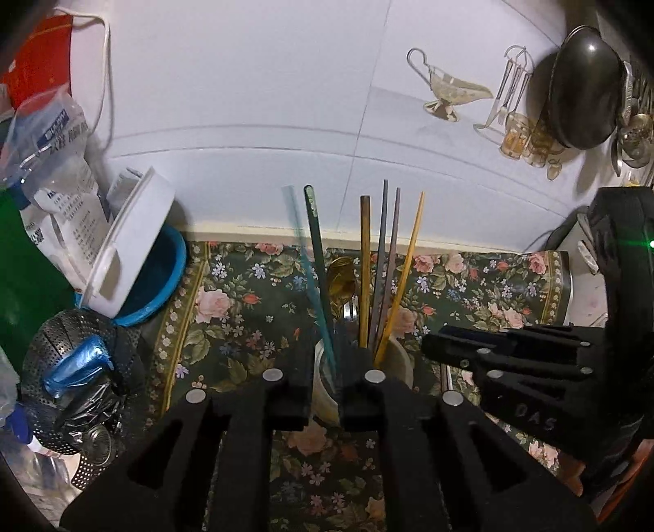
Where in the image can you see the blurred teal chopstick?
(312, 288)

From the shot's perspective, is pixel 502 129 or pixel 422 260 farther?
pixel 422 260

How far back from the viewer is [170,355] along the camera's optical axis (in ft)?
0.83

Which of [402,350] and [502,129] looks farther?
[502,129]

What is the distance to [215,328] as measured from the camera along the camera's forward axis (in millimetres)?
293

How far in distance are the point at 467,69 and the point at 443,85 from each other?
0.04m

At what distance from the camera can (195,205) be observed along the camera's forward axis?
33.1 cm

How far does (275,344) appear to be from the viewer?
0.30 metres

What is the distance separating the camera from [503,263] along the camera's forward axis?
0.40 metres

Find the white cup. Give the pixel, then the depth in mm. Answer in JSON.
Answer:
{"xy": [403, 358], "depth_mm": 210}

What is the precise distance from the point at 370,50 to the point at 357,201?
0.21 metres

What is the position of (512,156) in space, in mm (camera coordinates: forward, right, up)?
(293, 296, 171)

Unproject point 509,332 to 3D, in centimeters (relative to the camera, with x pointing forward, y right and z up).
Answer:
(12.8, 11.8, -4.5)

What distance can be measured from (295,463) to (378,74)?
1.420 feet

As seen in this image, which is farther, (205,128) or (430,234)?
(430,234)

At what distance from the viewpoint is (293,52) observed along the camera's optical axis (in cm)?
19.6

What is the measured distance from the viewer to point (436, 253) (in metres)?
0.43

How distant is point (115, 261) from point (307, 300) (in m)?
0.25

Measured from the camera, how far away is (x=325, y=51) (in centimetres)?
19.7
